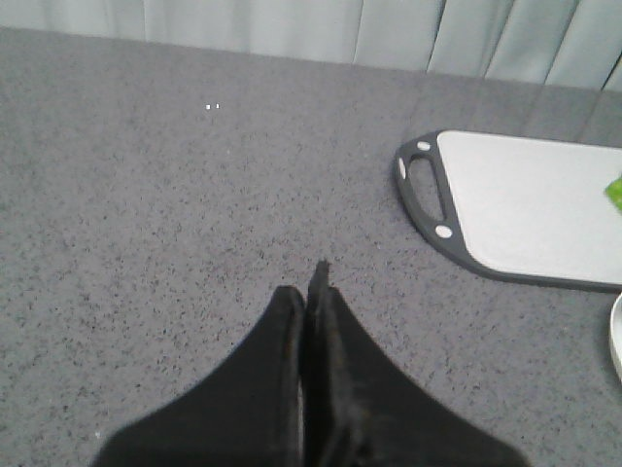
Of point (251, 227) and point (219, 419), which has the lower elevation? Point (251, 227) is lower.
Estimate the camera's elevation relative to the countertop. It's 29.6 cm up.
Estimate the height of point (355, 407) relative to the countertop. Its height is 23.4 cm.
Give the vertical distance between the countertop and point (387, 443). It's 24.0 cm up.
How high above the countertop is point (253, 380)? It's 22.9 cm up.
